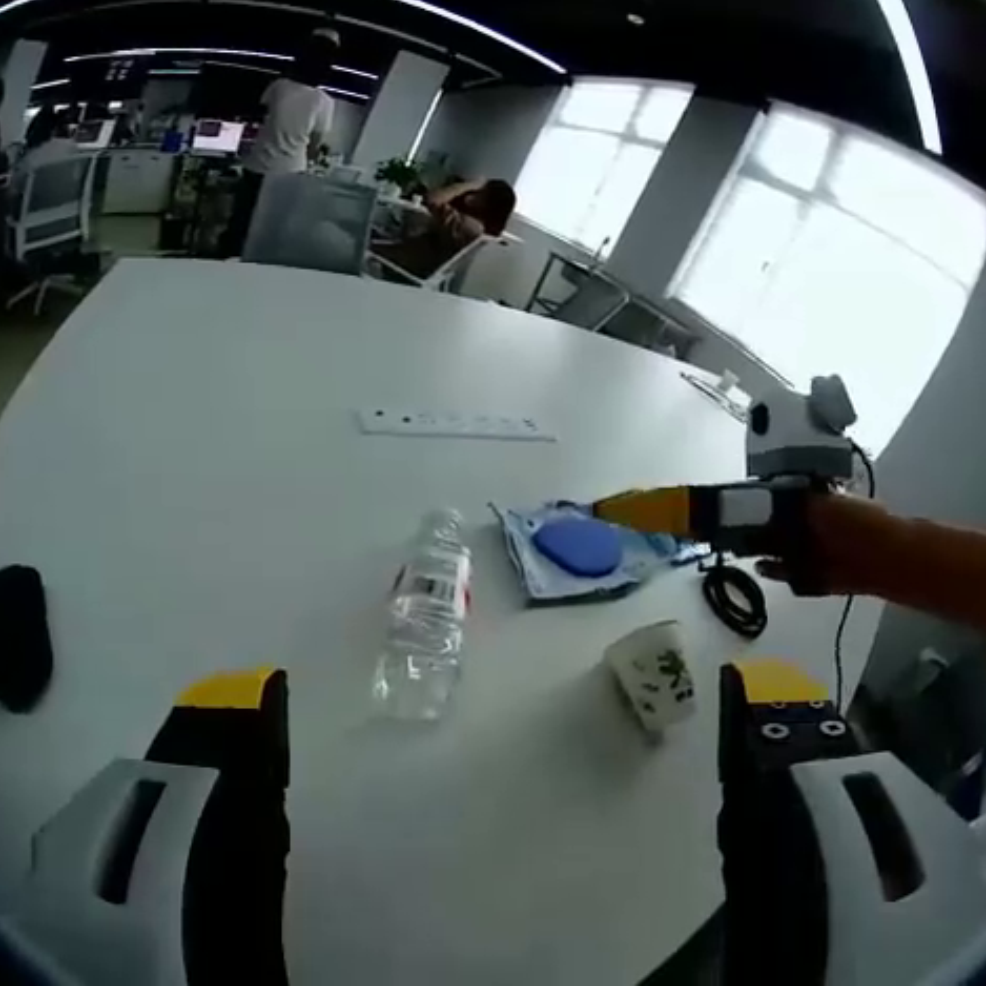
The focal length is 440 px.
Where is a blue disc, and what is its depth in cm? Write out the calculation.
Position in the image: (579, 543)
Edges: (541, 525), (620, 565)
Apparent size = sqrt((620 - 541)^2 + (565 - 525)^2) = 89 px
Physical size: about 9.6 cm
Depth = focal length * physical size / apparent size = 440 * 9.6 / 89 = 47.5 cm
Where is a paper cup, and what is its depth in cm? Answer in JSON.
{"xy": [654, 678], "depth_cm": 30.5}
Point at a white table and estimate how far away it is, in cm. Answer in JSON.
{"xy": [240, 440], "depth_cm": 38.6}
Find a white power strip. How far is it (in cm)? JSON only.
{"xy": [455, 423], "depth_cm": 57.3}
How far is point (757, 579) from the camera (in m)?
0.584
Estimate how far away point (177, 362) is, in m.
0.426
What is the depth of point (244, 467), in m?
0.362
